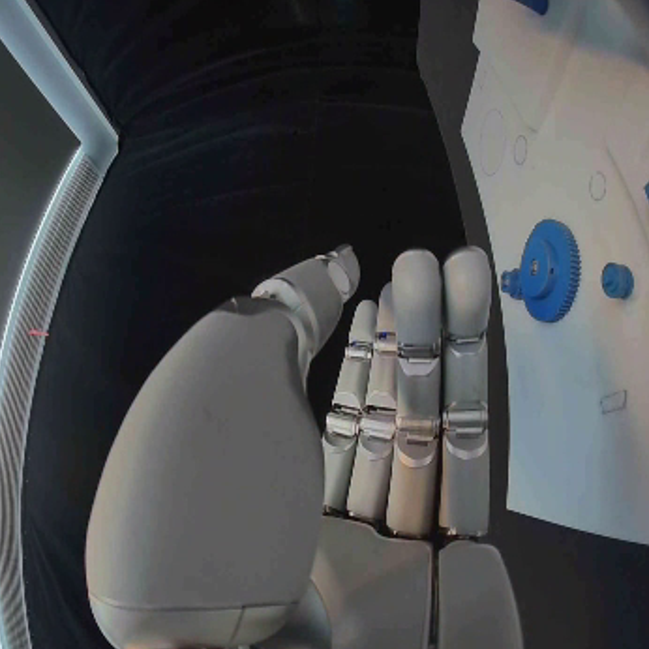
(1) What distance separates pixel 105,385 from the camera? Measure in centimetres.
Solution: 72.0 centimetres
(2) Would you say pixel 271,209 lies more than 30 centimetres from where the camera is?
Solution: yes
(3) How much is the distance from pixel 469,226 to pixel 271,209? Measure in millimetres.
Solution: 559 millimetres
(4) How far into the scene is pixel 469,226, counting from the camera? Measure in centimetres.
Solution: 32.5 centimetres
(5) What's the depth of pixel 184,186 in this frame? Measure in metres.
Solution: 0.835 metres
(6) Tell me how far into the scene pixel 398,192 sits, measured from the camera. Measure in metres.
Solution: 0.653 metres
